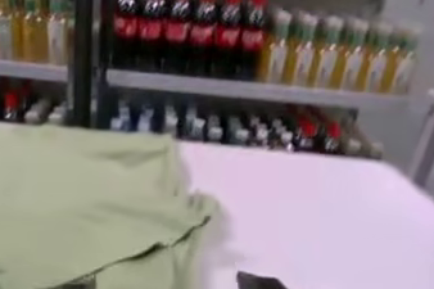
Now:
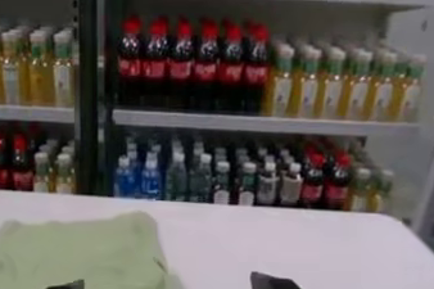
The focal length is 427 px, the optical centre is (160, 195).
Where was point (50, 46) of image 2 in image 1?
[45, 1]
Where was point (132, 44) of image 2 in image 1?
[129, 2]
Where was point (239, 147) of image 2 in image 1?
[232, 114]
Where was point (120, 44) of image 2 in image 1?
[116, 2]
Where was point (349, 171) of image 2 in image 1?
[340, 142]
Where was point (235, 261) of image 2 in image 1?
[231, 193]
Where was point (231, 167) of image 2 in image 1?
[224, 134]
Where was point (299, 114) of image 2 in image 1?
[294, 83]
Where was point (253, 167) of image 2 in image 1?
[245, 134]
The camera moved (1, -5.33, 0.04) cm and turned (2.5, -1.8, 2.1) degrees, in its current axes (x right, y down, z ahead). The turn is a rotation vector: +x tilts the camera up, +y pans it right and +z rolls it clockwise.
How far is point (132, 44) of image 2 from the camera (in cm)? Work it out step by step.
Same point in image 1: (129, 2)
Lens distortion: small
Corrected for the turn = (129, 2) rotated by (-2.5, 1.8, -2.1) degrees = (136, 25)
Parallax in y = 25 - 44 = -19 px
Pixels from centre = 25 - 195 = -170 px
Depth = (focal length * move down - pixels from centre * move ahead) / parallax = (427 * (-5.33) - (-170) * 0.04) / (-19) = (-2275.91 - (-6.8)) / (-19) = -2269.11 / (-19) = 119.4 cm
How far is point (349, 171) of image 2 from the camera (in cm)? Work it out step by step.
Same point in image 1: (340, 142)
Lens distortion: small
Corrected for the turn = (340, 142) rotated by (-2.5, 1.8, -2.1) degrees = (353, 153)
Parallax in y = 153 - 171 = -18 px
Pixels from centre = 153 - 195 = -42 px
Depth = (focal length * move down - pixels from centre * move ahead) / parallax = (427 * (-5.33) - (-42) * 0.04) / (-18) = (-2275.91 - (-1.68)) / (-18) = -2274.23 / (-18) = 126.3 cm
